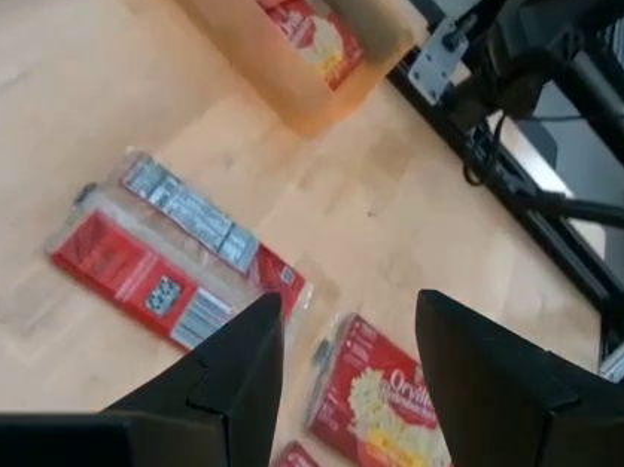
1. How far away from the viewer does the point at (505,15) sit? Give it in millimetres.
516 mm
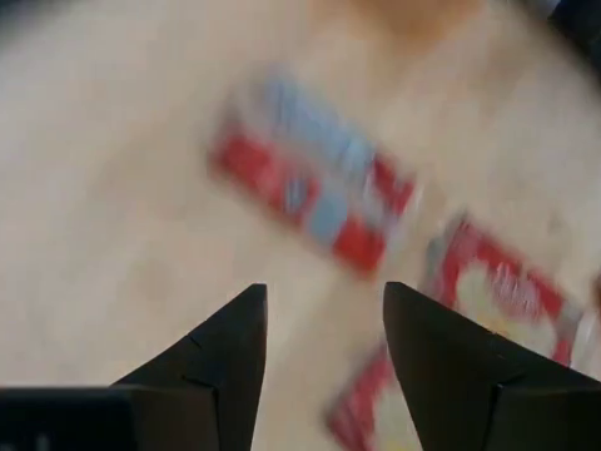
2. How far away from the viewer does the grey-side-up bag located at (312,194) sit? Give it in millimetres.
319 mm
